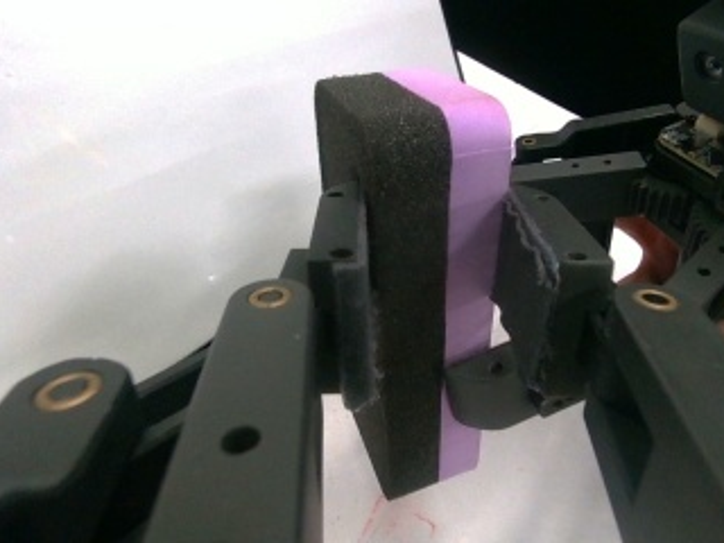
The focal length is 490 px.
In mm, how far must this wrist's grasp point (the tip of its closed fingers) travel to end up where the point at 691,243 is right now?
85

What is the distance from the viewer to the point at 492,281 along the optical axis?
104 millimetres

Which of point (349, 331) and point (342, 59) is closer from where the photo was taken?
point (349, 331)

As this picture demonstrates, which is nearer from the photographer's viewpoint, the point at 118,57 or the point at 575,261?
the point at 575,261

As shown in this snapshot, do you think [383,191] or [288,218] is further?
[288,218]

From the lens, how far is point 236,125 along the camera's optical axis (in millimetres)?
192

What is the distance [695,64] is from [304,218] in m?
0.15

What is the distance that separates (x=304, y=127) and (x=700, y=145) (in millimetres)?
150

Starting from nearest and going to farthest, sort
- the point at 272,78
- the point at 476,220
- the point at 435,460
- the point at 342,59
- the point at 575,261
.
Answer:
1. the point at 575,261
2. the point at 476,220
3. the point at 435,460
4. the point at 272,78
5. the point at 342,59

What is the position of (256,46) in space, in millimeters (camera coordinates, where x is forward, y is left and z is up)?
(200, 42, 90)

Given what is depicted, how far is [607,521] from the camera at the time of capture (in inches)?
7.69

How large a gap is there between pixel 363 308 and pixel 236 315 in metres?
0.02

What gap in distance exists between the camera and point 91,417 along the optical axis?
5.6 cm

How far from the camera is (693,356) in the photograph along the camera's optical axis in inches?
2.29

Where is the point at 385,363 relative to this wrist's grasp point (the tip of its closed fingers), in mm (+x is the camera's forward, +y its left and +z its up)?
(2, 8, -25)

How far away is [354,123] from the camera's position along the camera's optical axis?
0.10 metres

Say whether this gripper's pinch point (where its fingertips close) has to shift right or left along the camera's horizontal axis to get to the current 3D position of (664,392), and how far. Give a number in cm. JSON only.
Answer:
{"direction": "right", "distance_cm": 2.1}

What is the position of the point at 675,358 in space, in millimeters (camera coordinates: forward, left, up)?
(58, -39, -11)

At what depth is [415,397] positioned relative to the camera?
11.5 cm

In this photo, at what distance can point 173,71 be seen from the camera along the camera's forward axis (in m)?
0.18

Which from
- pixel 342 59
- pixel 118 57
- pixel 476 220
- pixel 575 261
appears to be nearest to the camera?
pixel 575 261

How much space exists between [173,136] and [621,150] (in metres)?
0.16

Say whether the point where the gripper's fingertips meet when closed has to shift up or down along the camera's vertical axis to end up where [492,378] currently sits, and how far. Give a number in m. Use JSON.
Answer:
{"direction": "down", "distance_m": 0.029}

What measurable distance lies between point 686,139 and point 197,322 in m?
0.17

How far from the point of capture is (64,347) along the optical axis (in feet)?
0.50

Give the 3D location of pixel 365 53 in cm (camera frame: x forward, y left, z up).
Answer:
(24.4, -0.2, 10.8)

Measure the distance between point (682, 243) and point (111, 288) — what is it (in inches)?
7.12
